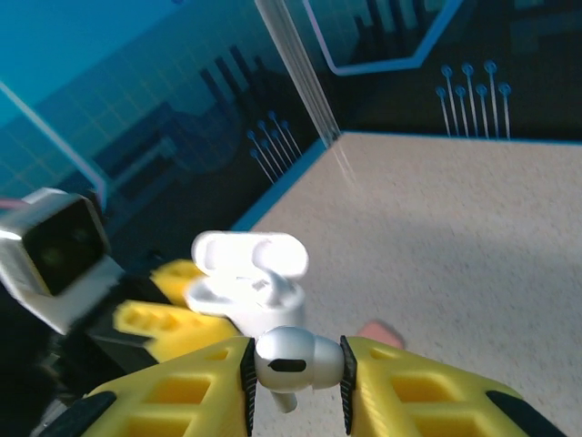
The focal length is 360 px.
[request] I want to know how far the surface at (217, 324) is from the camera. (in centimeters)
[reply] 16.6 centimetres
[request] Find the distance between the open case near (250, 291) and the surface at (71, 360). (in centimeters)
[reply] 10.5 centimetres
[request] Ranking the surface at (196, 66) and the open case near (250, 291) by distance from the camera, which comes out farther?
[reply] the surface at (196, 66)
